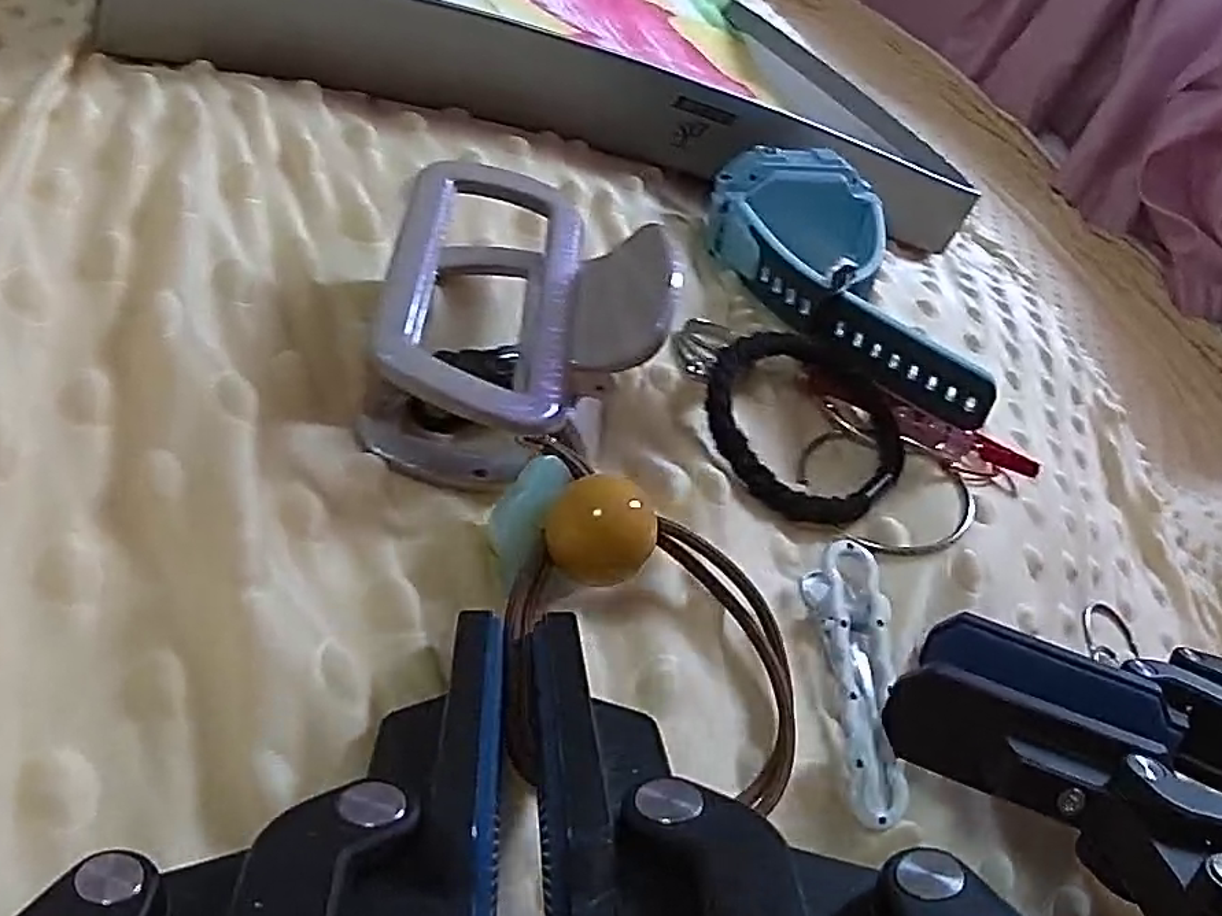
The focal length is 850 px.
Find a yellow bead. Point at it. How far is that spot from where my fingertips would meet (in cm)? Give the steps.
Where the fingertips would meet: pixel (511, 643), depth ≈ 13.1 cm
Yellow bead: pixel (597, 529), depth ≈ 13.1 cm
Forward = object depth - fingertip depth = 13.1 - 13.1 = 0.0 cm
Right of the fingertips ≈ 1.3 cm
Down from the fingertips ≈ -1.8 cm
Distance = sqrt(forward^2 + right^2 + down^2) = sqrt(0.0^2 + 1.3^2 + (-1.8)^2) = 2.2 cm
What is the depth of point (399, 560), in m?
0.13
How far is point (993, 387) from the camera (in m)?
0.18
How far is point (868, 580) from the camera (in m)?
0.16
